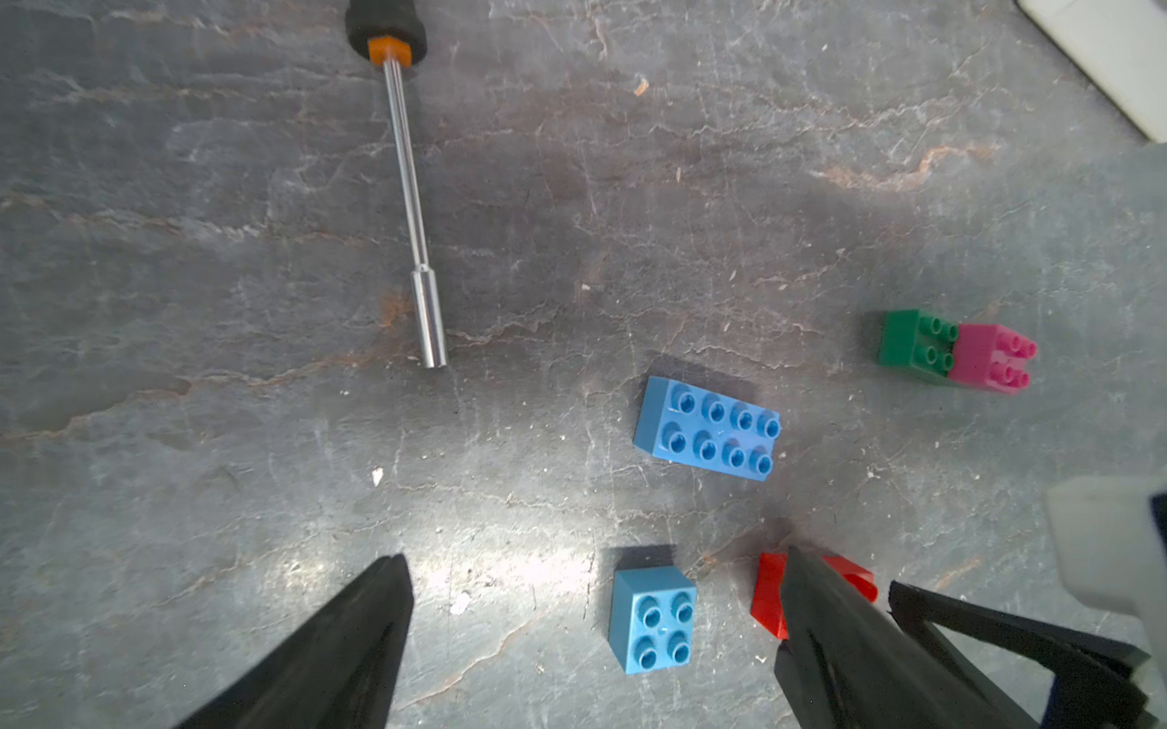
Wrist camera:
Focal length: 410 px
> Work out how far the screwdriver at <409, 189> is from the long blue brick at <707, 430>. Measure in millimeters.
Approximately 148 millimeters.
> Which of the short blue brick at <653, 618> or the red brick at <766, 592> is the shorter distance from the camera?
The closer one is the short blue brick.
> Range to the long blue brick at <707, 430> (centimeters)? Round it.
It's roughly 18 centimeters from the lens.
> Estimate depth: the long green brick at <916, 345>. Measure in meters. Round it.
Around 0.23 meters.
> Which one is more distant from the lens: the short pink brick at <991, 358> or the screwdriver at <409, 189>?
The short pink brick is more distant.
